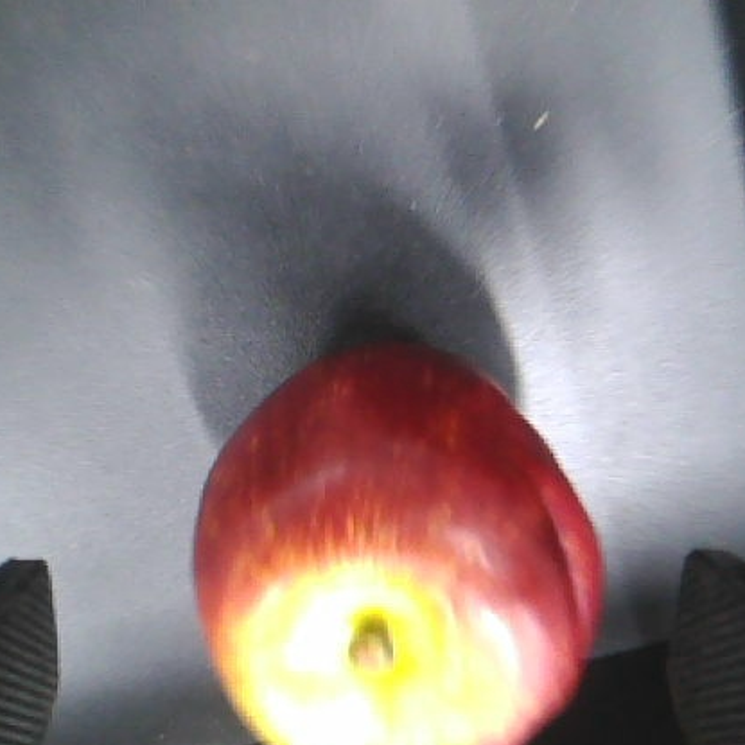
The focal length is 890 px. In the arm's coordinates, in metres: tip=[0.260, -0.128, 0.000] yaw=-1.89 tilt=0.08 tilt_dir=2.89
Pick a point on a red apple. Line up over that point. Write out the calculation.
Red apple: at (399, 562)
Spot straight below the gripper: (366, 559)
Gap right in the picture ≈ 0.004 m
Gap up in the picture ≈ -0.001 m
Picture right, in the arm's axes = (cos(yaw), sin(yaw)) = (cos(-1.89), sin(-1.89)) = (-0.314, -0.949)
Picture up, in the arm's axes = (-sin(yaw), cos(yaw)) = (0.949, -0.314)
Move = gap right × picture right + gap up × picture up = 0.004 × (-0.314, -0.949) + (-0.001) × (0.949, -0.314) = (-0.002, -0.003) m
New position = tip + move = (0.260, -0.128) + (-0.002, -0.003) = (0.258, -0.131) m
Length of the move = √((-0.002)² + (-0.003)²) = 0.004 m
Lined up to begin with (within 0.02 m)? 0.004 < 0.02, so yes
